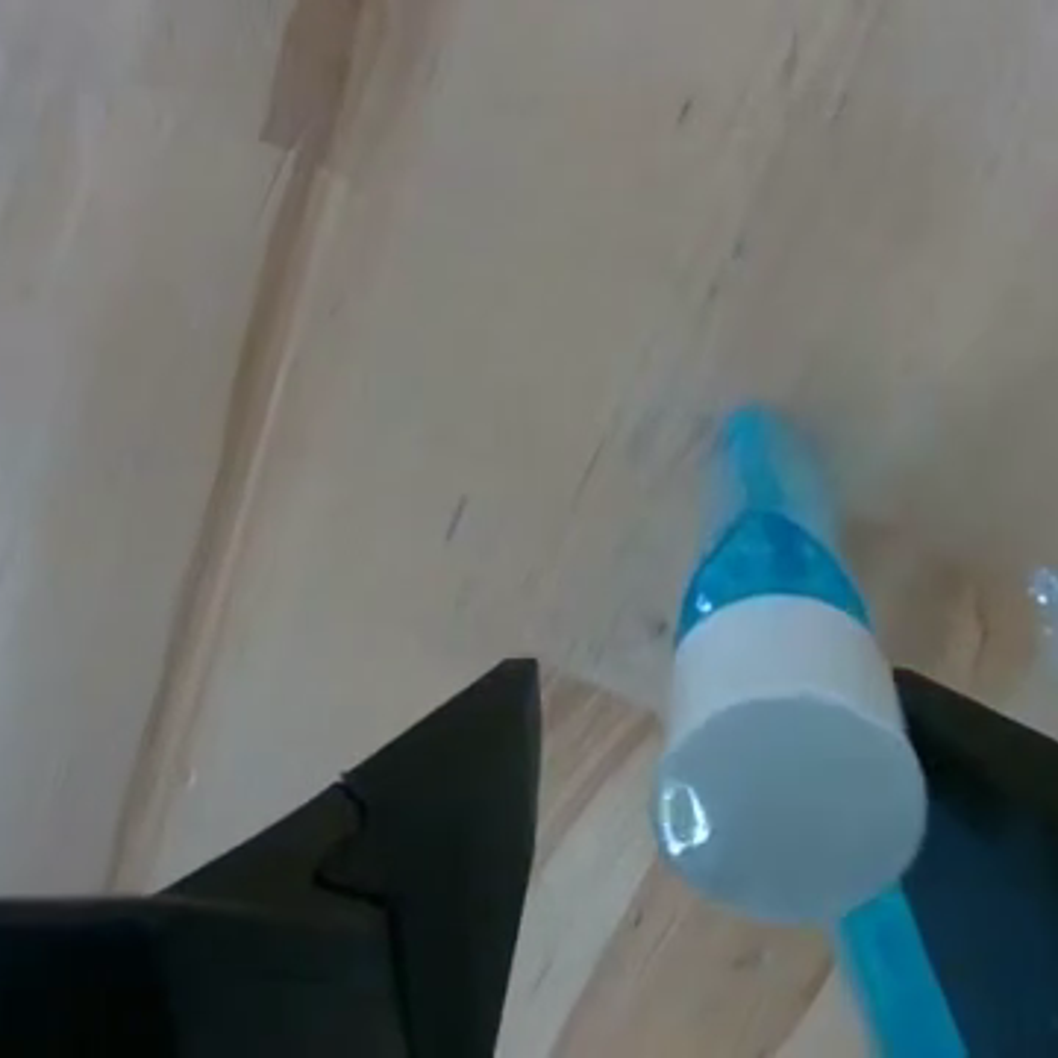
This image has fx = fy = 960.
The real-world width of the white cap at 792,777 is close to 2 cm.
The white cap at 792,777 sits 8 cm from the camera.
